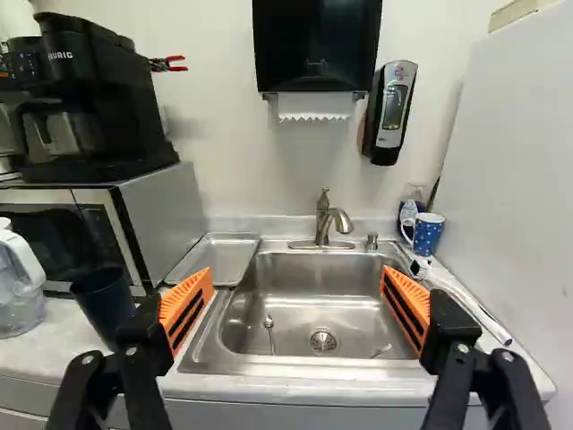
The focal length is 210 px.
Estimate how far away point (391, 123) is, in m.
0.663
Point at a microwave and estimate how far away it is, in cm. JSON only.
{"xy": [138, 224], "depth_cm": 52.4}
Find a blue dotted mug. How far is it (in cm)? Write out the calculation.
Pixel: (428, 224)
Edge pixels: (414, 252), (425, 212)
Apparent span = √((425 − 414)² + (252 − 212)²) = 41 px
Actual span ≈ 14.7 cm
Distance from the camera = focal length × actual span / apparent span = 210 × 14.7 / 41 = 75.3 cm
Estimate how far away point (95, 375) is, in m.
0.096
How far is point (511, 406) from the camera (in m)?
0.079
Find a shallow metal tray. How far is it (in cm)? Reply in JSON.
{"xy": [227, 253], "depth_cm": 80.0}
